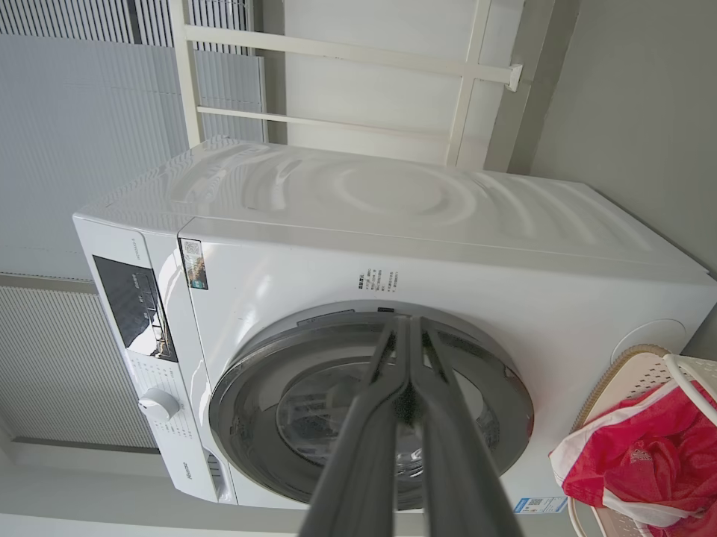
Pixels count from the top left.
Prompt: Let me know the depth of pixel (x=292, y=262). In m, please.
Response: 0.451 m

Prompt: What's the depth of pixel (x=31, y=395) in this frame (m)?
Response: 2.092 m

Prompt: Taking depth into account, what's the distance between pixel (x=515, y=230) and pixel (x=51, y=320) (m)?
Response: 2.142 m

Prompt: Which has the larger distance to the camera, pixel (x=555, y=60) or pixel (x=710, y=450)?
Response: pixel (x=555, y=60)

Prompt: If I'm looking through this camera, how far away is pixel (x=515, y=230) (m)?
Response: 0.525 m

